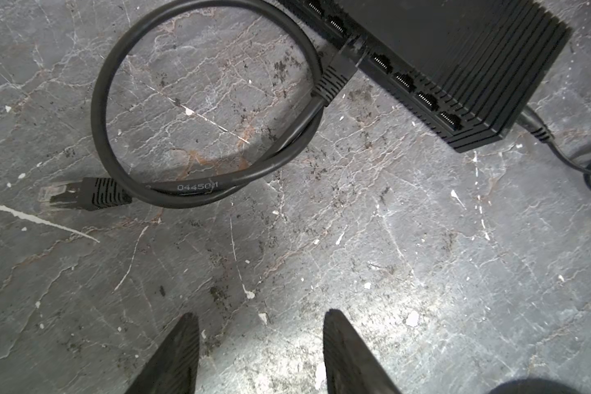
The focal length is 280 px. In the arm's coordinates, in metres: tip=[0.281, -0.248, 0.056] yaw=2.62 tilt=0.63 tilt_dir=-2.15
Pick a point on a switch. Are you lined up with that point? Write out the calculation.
Switch: pixel (444, 17)
Going straight down, the gripper lands at: (255, 298)
Offset right in the picture ~ 0.090 m
Offset up in the picture ~ 0.124 m
Picture right, in the arm's axes = (cos(yaw), sin(yaw)) = (cos(2.62), sin(2.62)) = (-0.867, 0.498)
Picture up, in the arm's axes = (-sin(yaw), cos(yaw)) = (-0.498, -0.867)
Move = offset right * picture right + offset up * picture up = 0.090 * (-0.867, 0.498) + 0.124 * (-0.498, -0.867) = (-0.140, -0.063) m
Goal = tip + move = (0.281, -0.248) + (-0.140, -0.063) = (0.141, -0.311) m
Distance to move = sqrt((-0.140)**2 + (-0.063)**2) = 0.154 m
Lined up (within 0.02 m)? 0.154 >= 0.02, so no
